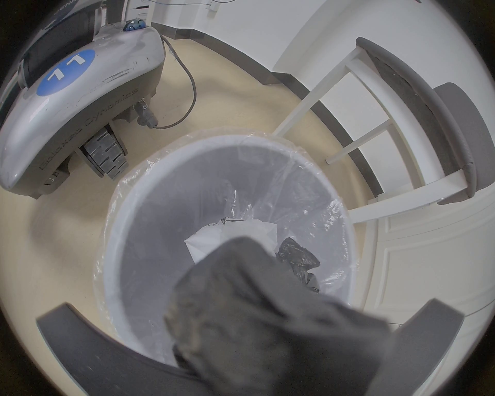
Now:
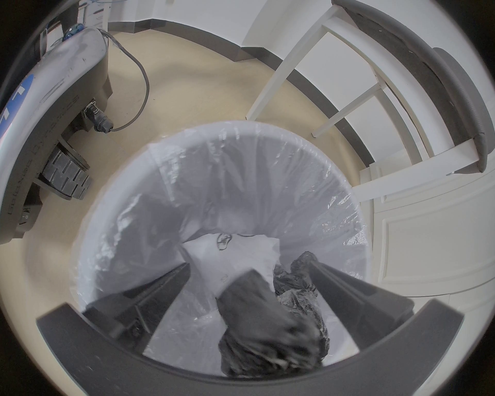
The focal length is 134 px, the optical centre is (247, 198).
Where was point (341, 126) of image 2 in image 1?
[355, 155]
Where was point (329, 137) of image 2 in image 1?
[342, 165]
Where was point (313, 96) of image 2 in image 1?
[331, 125]
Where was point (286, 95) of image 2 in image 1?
[307, 121]
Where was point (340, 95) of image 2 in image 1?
[356, 127]
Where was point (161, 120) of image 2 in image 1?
[197, 128]
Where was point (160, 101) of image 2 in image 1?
[197, 110]
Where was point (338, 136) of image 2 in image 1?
[351, 165]
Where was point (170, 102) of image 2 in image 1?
[206, 113]
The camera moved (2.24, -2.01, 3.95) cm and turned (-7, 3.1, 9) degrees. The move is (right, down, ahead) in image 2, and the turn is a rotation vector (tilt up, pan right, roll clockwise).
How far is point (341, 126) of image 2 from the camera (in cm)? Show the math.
Match in image 1: (355, 155)
Lens distortion: too large to triangulate
Depth by eye: about 76.0 cm
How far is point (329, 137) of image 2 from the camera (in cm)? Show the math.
Match in image 1: (342, 165)
Lens distortion: too large to triangulate
Depth by eye: about 68.3 cm
